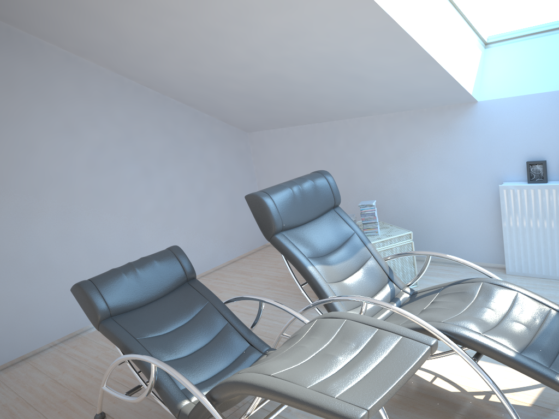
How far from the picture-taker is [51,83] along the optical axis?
172 inches

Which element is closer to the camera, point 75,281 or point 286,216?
point 286,216

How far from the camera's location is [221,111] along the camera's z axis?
5.45 m

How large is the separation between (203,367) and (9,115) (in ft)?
9.48

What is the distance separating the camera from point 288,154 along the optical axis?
18.8 ft

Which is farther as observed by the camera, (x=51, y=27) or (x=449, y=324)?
(x=51, y=27)

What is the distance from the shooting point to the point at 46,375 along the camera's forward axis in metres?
3.88

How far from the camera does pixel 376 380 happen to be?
184 cm

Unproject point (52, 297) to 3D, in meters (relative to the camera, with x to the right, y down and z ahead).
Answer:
(-2.07, 0.80, 4.41)

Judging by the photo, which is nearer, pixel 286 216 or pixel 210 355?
pixel 210 355

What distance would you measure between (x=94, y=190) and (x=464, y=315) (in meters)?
3.56

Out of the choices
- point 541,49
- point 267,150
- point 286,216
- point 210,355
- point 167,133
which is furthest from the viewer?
point 267,150

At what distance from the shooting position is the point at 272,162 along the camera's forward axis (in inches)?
234

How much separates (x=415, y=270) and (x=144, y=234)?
2.75 m

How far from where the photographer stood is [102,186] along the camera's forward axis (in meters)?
4.74

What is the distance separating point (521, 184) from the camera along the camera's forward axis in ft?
13.1

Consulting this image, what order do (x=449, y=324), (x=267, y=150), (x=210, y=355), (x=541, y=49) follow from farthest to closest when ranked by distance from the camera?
1. (x=267, y=150)
2. (x=541, y=49)
3. (x=210, y=355)
4. (x=449, y=324)

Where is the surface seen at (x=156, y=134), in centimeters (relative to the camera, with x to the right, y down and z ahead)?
(-131, -80, 516)

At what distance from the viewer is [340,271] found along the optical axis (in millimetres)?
3141

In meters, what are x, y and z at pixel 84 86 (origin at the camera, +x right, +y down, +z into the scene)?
(-1.85, -1.17, 4.59)

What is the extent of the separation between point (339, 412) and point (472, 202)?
10.5 feet

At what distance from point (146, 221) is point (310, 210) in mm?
2416

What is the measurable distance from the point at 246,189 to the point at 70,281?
240 centimetres
